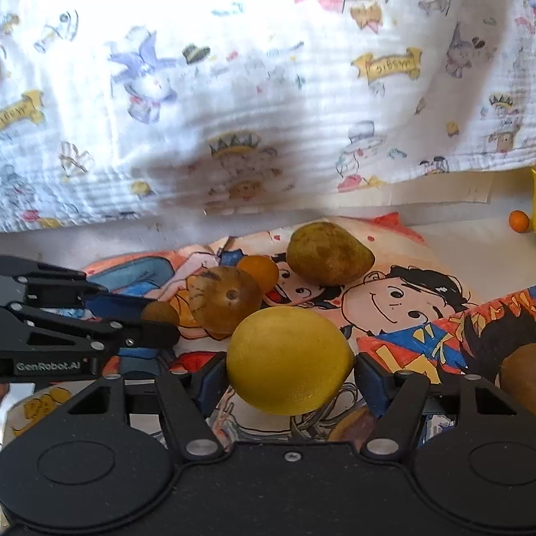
Looking at this photo, is the cartoon-print cloth located at (95, 110) or the yellow fruit located at (288, 361) farther from where the picture was taken? Answer: The cartoon-print cloth.
Hey, how wide's the yellow fruit located at (288, 361)? Answer: Approx. 5.0 centimeters.
